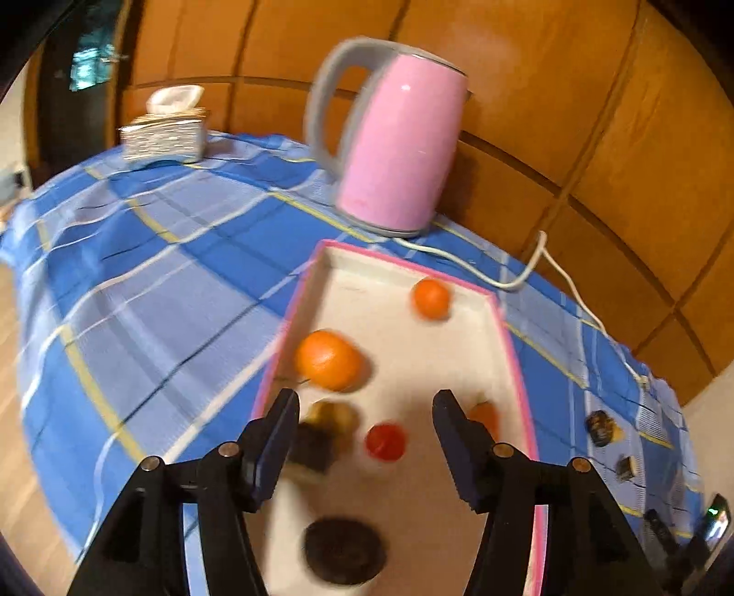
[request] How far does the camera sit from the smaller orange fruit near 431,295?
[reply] That's 25.7 centimeters.
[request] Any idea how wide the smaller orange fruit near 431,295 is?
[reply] I'd estimate 3.8 centimeters.
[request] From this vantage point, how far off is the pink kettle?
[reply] The pink kettle sits about 28.9 centimeters away.
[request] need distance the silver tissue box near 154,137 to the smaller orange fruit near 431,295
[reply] Approximately 55.1 centimeters.
